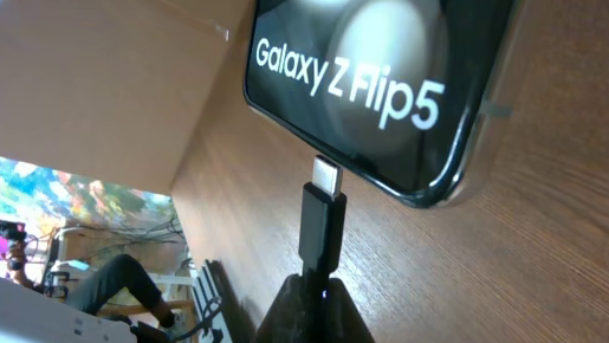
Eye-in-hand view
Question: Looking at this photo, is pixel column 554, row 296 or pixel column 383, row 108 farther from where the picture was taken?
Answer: Pixel column 554, row 296.

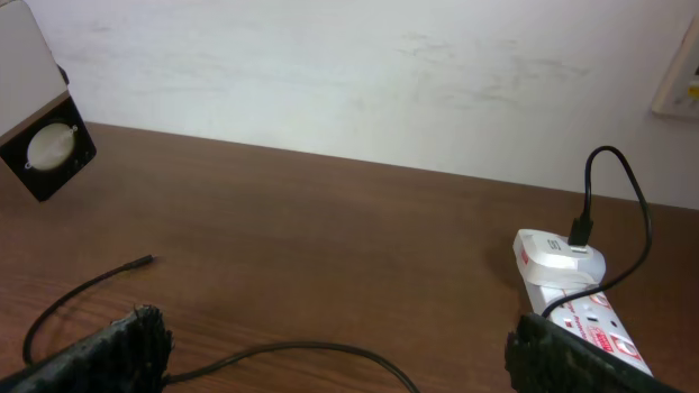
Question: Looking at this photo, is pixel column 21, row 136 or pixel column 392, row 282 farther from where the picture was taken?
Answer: Pixel column 392, row 282.

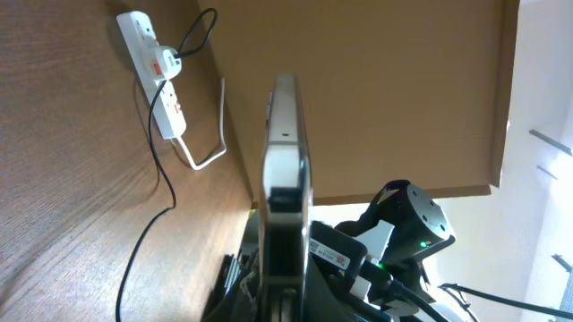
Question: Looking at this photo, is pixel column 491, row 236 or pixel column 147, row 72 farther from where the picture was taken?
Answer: Pixel column 491, row 236.

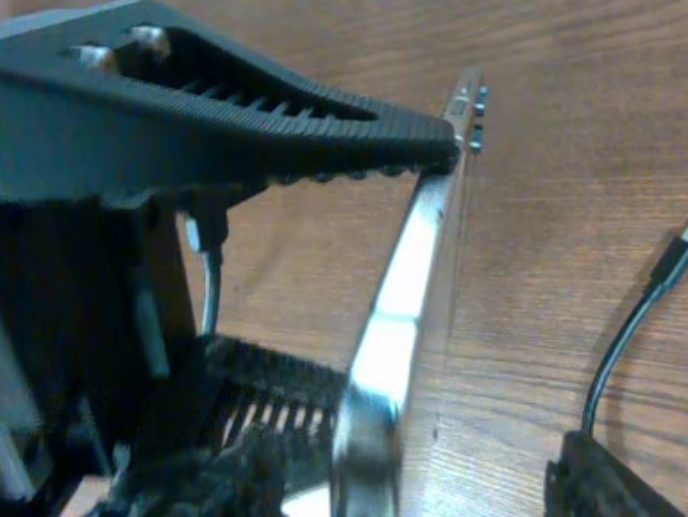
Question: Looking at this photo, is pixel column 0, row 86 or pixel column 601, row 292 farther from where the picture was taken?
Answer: Pixel column 601, row 292.

